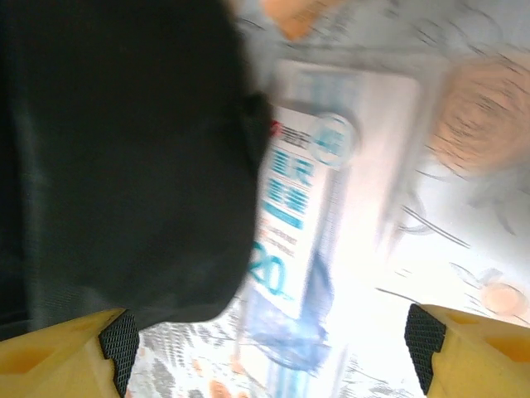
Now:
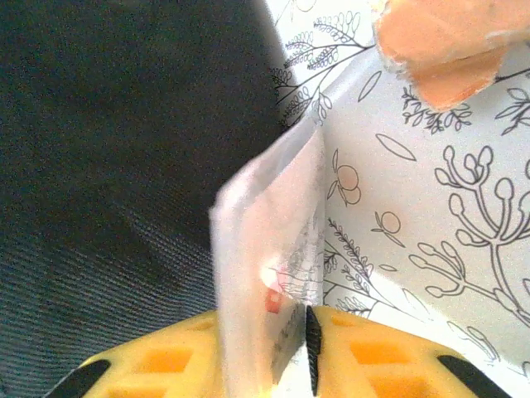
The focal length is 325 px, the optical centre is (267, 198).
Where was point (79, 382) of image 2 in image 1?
on the gripper
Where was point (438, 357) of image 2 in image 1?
on the gripper
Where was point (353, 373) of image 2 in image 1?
on the gripper
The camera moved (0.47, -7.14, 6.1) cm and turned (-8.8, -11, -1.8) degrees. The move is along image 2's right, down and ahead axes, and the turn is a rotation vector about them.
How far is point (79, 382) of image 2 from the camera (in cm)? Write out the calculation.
In image 1: it moves with the camera, so can't triangulate
Depth by eye ≈ 5.7 cm
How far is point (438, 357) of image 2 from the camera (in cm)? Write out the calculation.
In image 1: it moves with the camera, so can't triangulate
Depth by eye ≈ 6.2 cm
